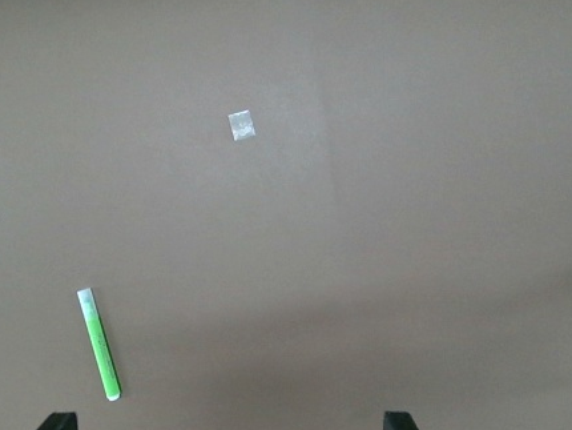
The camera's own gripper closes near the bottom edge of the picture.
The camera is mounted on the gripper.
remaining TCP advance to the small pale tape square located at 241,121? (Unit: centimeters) 42.4 centimeters
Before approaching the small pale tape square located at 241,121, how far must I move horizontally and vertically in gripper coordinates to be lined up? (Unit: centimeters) left: 1.7 centimeters, up: 14.4 centimeters
